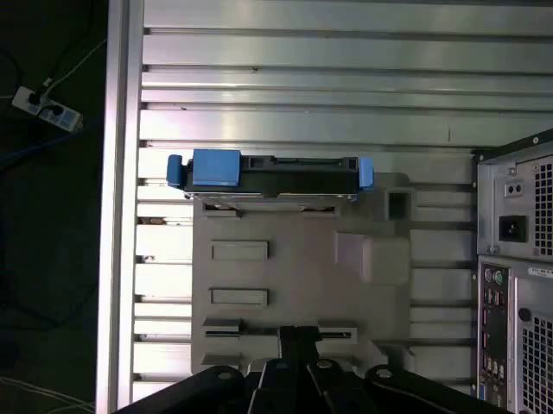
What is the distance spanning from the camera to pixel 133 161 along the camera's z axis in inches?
13.72

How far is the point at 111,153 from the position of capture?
348 mm

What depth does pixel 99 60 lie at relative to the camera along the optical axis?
3.890 ft

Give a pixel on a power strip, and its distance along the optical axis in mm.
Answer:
[47, 109], 1144 mm

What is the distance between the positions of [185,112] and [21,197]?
1.125m

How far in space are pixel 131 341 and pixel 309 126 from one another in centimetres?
28.3

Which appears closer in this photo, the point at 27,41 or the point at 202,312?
the point at 202,312

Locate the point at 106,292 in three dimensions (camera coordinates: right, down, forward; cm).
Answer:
(-16.9, 8.3, 34.3)

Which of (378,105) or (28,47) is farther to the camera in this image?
(28,47)

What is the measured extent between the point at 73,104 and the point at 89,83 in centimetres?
9.2

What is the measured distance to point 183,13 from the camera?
1.162ft

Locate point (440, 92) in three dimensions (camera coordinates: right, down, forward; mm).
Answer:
(171, -122, 351)

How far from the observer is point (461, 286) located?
345 millimetres

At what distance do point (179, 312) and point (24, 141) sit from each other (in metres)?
1.176

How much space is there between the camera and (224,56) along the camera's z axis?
0.354 meters

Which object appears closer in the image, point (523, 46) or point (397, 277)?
point (397, 277)

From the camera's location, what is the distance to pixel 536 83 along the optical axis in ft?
1.156

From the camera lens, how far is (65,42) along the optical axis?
3.892ft
